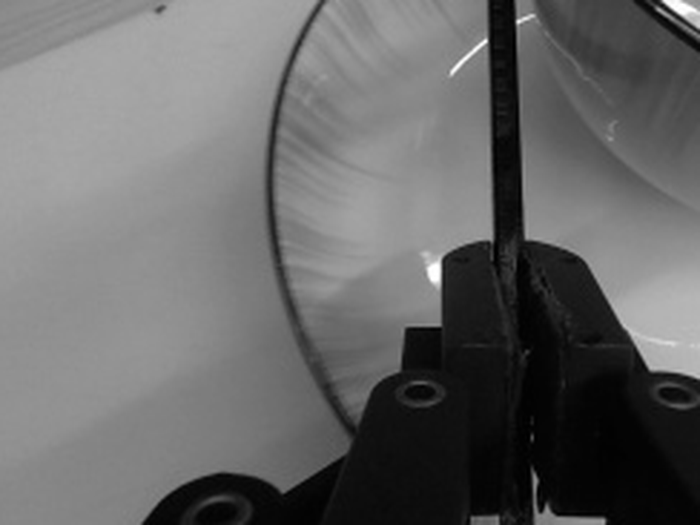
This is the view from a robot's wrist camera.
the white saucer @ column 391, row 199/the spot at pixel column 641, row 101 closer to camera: the spot at pixel column 641, row 101
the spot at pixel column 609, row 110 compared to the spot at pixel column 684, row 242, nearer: the spot at pixel column 609, row 110
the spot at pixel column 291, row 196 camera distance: 12.6 centimeters
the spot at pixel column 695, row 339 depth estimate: 12.5 centimeters
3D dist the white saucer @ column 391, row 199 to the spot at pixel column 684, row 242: 6.8 centimeters
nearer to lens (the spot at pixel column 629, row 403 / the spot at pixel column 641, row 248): the spot at pixel column 629, row 403
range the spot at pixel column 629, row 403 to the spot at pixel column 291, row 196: 7.9 centimeters
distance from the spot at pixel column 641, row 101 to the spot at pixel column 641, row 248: 5.3 centimeters
